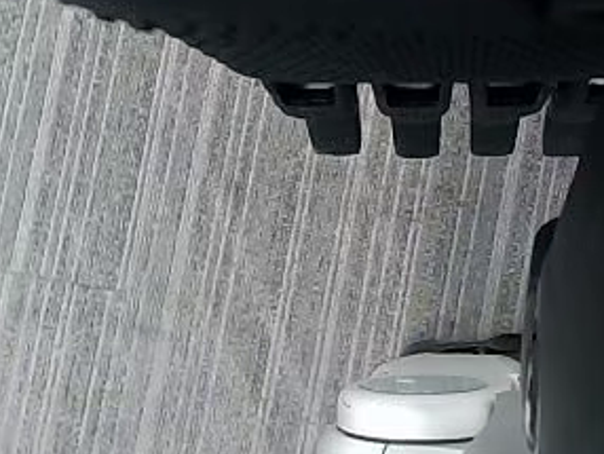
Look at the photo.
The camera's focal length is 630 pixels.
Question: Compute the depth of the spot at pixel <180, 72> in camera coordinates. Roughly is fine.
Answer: 69cm

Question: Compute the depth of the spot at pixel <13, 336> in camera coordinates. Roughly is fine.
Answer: 69cm

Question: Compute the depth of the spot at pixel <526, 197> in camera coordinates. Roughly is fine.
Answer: 59cm

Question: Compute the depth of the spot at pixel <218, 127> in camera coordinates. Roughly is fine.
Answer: 67cm

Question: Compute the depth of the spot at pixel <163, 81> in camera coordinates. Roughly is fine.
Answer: 69cm

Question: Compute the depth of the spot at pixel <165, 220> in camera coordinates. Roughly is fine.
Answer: 67cm

